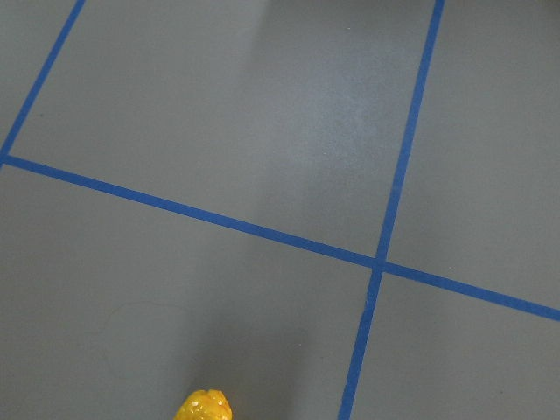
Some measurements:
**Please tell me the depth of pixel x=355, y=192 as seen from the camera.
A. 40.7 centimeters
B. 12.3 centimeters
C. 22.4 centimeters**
A

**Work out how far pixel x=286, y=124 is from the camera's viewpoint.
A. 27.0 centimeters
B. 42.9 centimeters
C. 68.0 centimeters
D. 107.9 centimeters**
B

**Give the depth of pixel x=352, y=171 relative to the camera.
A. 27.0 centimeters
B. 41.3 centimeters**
B

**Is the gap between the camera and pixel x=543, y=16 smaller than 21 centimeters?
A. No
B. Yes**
A

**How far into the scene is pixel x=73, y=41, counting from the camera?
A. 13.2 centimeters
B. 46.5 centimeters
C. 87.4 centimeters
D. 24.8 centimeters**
B

